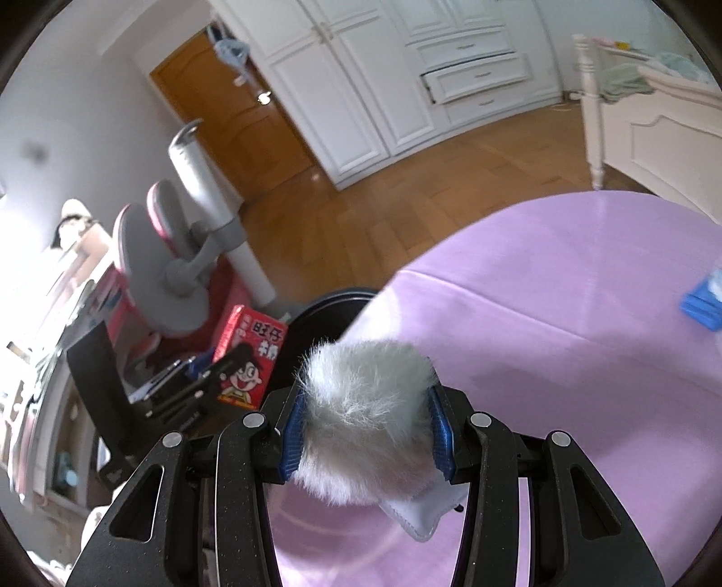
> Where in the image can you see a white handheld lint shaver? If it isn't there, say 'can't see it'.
can't see it
> is there a carton here
yes
> Estimate the camera's range to the bin @ (316, 325). Give it in meters. Just the number. If it isn't there, say 'can't see it'.
0.475
> Estimate how far the surface at (281, 156) lies from the surface at (365, 474) in the physical scene. Give it in meters. Just the number.
3.027
